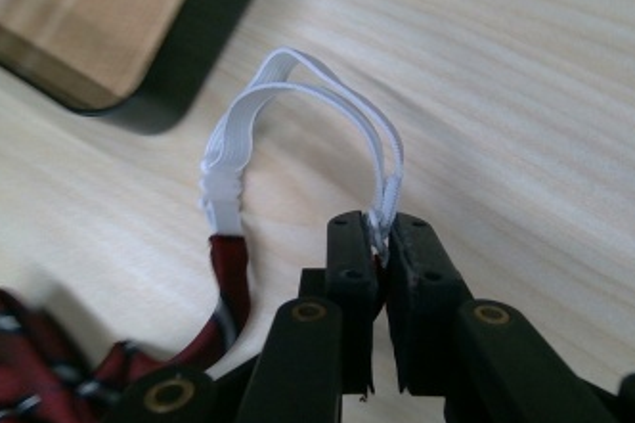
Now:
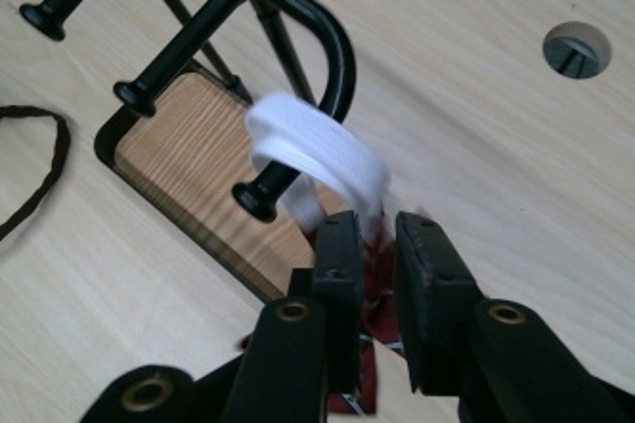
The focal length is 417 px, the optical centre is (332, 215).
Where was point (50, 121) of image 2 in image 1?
out of view
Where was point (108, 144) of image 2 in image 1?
out of view
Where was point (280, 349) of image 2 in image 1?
on the gripper
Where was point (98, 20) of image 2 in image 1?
out of view
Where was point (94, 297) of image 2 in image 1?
out of view
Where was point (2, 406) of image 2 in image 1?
out of view
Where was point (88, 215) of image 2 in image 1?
out of view
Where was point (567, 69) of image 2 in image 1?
out of view
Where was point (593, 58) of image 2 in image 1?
out of view
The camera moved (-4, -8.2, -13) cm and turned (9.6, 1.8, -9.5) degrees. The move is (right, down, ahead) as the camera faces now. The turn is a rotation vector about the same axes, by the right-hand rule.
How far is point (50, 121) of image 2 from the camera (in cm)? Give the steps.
Same point in image 1: out of view, so can't triangulate
Depth by eye ≈ 33.4 cm
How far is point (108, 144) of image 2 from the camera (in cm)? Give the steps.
Same point in image 1: out of view, so can't triangulate
Depth by eye ≈ 30.6 cm
